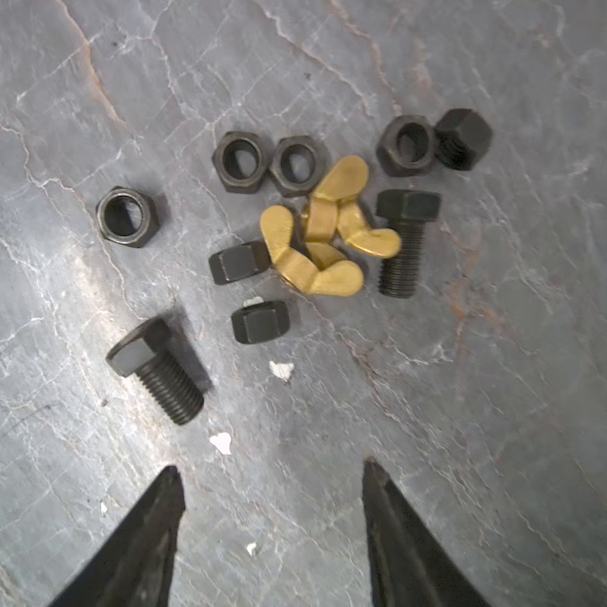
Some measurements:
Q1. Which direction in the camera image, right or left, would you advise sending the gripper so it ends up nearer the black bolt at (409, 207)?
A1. right

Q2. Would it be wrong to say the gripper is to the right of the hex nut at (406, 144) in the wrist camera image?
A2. yes

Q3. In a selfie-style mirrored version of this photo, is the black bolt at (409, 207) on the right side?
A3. no

